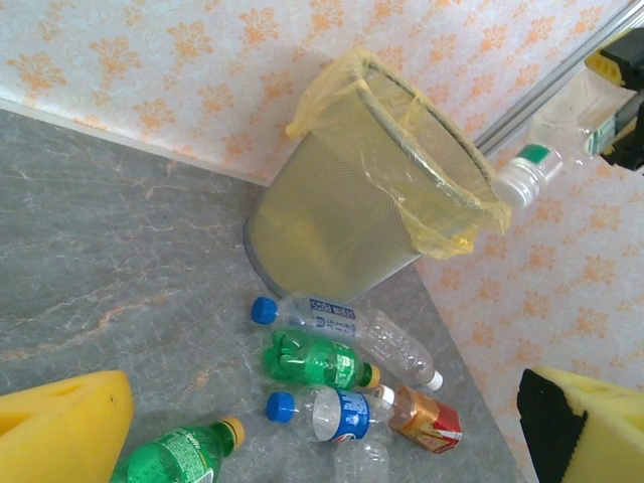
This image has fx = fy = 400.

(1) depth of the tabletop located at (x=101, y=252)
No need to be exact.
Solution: 0.43 m
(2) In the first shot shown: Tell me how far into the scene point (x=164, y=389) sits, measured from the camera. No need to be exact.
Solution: 0.38 m
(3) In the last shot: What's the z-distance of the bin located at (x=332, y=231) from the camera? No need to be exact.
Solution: 0.48 m
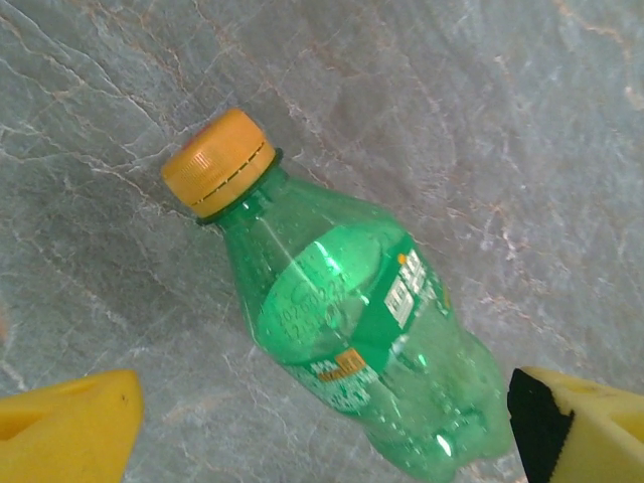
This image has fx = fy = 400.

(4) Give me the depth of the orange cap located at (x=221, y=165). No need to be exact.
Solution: 0.10 m
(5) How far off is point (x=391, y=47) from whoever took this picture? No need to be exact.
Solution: 0.18 m
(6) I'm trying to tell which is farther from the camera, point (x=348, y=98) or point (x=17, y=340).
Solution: point (x=348, y=98)
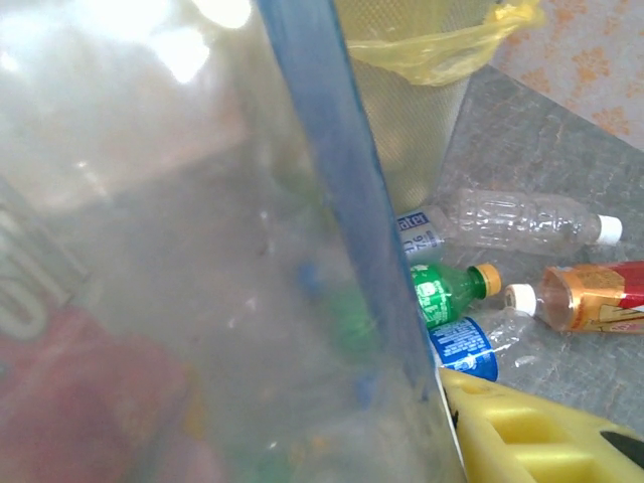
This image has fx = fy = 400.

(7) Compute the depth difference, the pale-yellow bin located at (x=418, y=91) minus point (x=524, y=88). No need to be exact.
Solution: -0.33 m
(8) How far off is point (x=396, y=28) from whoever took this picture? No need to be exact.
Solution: 0.24 m
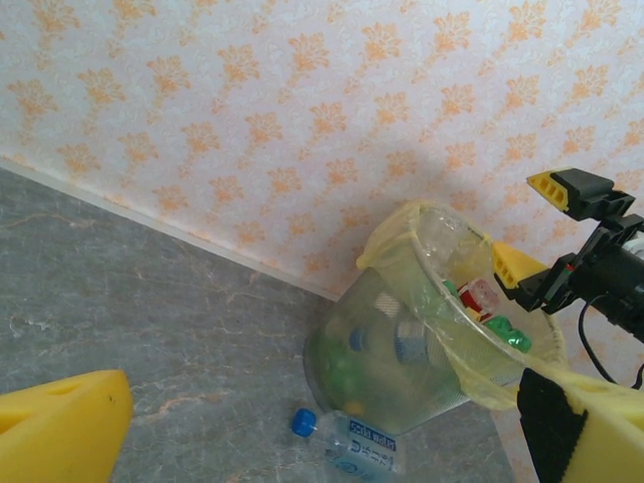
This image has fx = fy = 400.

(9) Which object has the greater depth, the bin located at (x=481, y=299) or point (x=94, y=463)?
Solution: the bin located at (x=481, y=299)
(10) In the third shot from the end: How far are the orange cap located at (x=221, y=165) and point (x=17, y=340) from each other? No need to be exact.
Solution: 0.09 m
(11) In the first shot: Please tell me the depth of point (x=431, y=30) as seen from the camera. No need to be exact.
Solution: 0.62 m
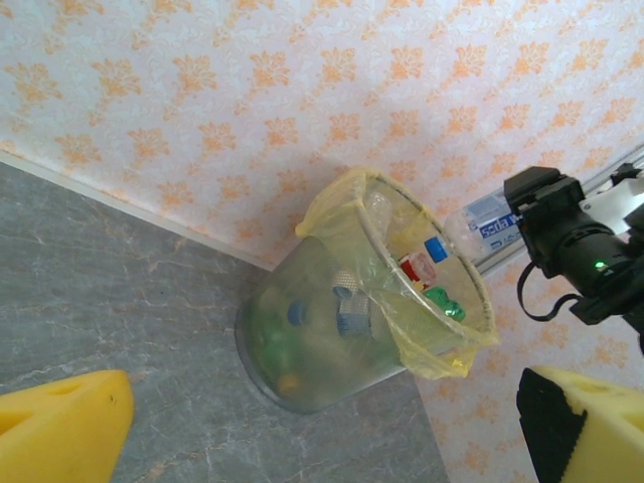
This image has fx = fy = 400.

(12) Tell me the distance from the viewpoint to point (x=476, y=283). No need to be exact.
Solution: 0.58 m
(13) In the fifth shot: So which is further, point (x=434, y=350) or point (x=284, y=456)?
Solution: point (x=284, y=456)
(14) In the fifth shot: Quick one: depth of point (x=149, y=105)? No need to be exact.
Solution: 0.52 m
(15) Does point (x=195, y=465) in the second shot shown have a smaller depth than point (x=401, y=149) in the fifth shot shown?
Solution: yes
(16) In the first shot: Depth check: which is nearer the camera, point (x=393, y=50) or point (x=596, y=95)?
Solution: point (x=596, y=95)
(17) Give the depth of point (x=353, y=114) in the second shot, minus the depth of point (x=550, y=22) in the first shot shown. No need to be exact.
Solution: -0.51 m
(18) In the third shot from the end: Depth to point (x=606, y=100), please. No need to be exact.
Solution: 0.59 m
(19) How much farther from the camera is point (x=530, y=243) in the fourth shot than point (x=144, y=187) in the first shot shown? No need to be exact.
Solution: 0.24 m
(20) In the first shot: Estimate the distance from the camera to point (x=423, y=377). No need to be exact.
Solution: 0.59 m
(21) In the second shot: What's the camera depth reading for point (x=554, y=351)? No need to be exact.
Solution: 0.27 m
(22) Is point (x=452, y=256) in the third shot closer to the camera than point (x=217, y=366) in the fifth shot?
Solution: yes
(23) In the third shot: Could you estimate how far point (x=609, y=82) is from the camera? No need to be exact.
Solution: 0.57 m
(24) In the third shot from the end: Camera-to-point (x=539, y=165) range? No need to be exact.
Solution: 0.51 m
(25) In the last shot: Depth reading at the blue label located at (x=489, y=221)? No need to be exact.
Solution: 0.47 m
